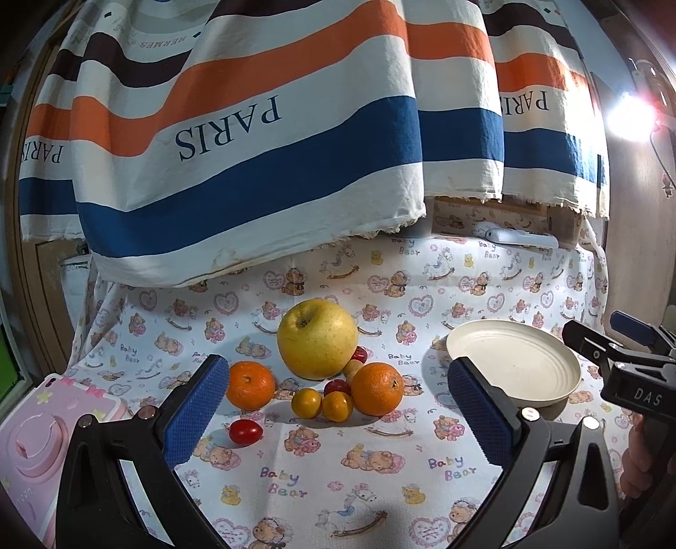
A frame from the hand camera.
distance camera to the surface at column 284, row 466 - 0.163 m.
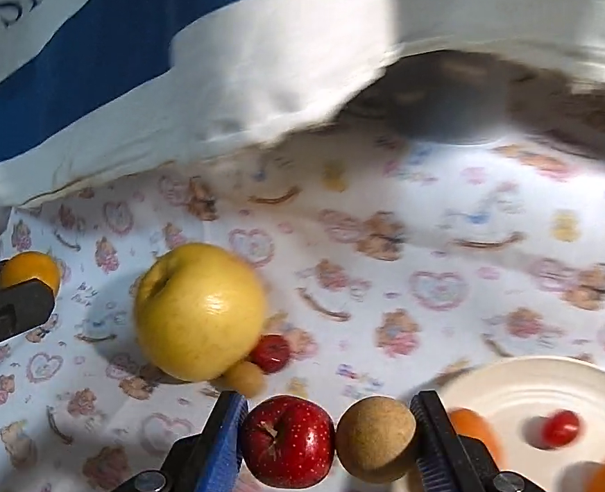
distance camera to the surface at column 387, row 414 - 0.098 m.
